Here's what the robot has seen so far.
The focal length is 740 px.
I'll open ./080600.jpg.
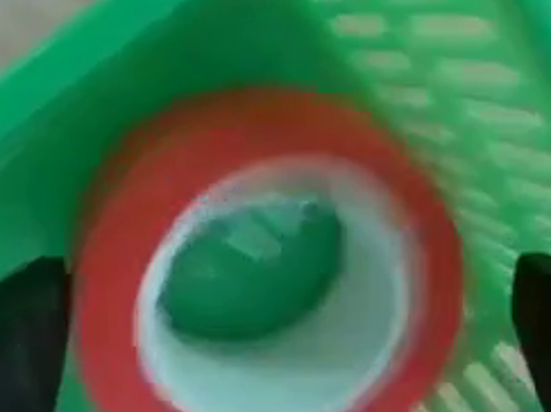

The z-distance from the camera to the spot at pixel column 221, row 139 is 11.3 centimetres.
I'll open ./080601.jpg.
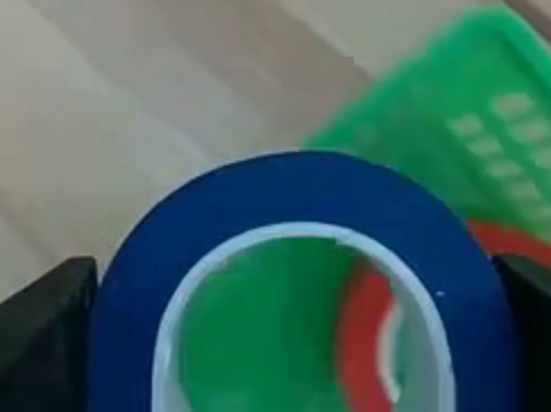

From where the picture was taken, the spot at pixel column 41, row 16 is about 20.1 centimetres away.
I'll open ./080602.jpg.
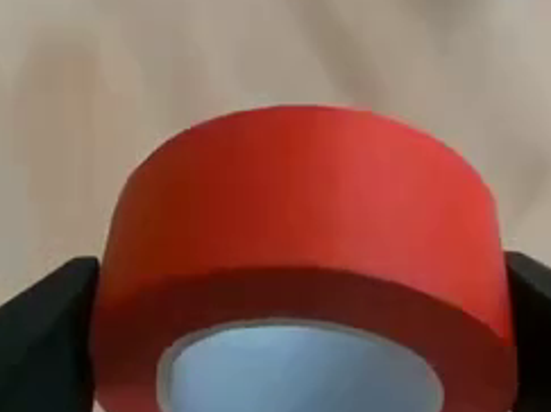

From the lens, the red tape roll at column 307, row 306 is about 8.2 centimetres away.
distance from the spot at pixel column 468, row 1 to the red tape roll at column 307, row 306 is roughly 28.6 centimetres
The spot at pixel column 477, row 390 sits 9.5 centimetres from the camera.
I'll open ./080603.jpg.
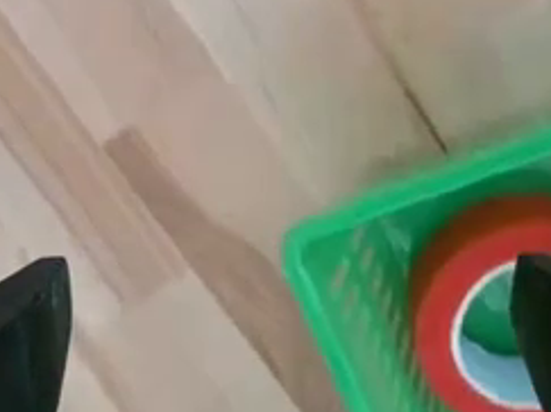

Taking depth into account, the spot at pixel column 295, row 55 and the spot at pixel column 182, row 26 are 3.4 centimetres apart.
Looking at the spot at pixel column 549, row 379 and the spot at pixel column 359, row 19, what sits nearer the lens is the spot at pixel column 549, row 379.
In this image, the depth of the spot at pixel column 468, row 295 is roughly 19.0 centimetres.
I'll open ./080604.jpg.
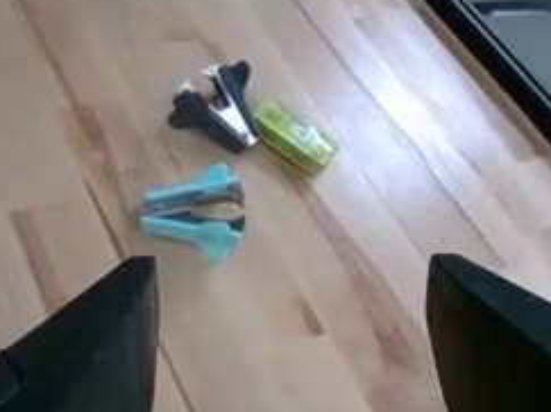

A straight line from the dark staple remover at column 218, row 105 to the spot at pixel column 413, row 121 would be 16.1 centimetres long.
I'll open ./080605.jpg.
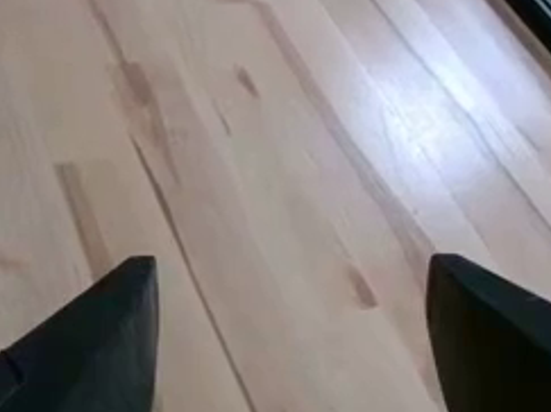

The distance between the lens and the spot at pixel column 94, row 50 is 40.6 centimetres.
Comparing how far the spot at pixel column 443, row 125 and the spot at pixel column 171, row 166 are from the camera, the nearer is the spot at pixel column 171, row 166.
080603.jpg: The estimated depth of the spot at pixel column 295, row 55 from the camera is 20.8 centimetres.
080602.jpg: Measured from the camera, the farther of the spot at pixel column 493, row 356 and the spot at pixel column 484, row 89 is the spot at pixel column 484, row 89.
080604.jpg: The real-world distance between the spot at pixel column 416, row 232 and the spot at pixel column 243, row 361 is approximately 15.5 centimetres.
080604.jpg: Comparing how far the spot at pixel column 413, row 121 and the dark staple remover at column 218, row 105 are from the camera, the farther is the spot at pixel column 413, row 121.
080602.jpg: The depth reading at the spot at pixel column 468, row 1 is 33.4 centimetres.
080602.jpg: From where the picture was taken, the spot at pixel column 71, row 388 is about 8.9 centimetres away.
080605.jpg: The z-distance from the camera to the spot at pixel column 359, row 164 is 42.9 centimetres.
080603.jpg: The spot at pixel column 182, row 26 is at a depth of 20.9 centimetres.
